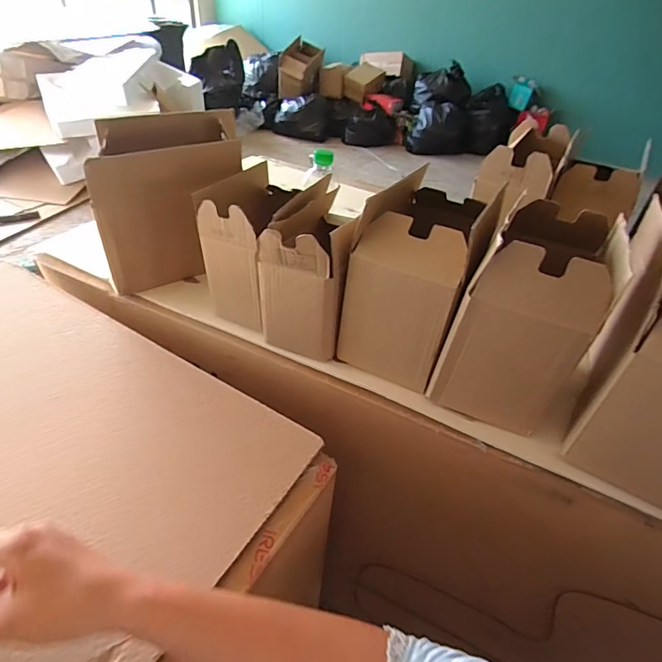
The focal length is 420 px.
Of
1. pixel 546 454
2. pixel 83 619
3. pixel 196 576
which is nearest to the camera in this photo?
pixel 83 619

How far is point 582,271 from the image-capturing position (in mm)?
400

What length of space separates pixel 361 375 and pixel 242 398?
16.0 centimetres

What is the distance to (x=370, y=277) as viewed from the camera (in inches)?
19.88

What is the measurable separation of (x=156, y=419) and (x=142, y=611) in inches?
9.94

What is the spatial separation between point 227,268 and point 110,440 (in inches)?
10.18

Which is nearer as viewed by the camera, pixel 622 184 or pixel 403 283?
pixel 403 283

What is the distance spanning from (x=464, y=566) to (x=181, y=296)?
2.027ft

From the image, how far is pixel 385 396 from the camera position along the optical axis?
55.6 cm

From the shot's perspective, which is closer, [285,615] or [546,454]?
[285,615]

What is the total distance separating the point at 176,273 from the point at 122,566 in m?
0.47

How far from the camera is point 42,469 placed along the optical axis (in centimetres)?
43.1

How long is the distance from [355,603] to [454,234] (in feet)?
2.38

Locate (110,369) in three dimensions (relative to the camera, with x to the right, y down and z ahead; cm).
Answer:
(-28.5, 5.0, 54.3)

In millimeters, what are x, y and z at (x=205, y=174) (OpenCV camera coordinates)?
(-190, -237, 635)

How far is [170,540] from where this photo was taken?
386mm

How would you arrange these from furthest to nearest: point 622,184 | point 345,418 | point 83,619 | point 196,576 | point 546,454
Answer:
point 622,184 → point 345,418 → point 546,454 → point 196,576 → point 83,619

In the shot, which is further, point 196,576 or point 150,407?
point 150,407

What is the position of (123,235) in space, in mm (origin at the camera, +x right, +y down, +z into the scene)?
(-303, -140, 611)

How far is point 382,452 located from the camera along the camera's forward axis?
1.939 ft

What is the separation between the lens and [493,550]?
60.3 cm

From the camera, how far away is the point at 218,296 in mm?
618

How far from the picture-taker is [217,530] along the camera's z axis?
1.305ft
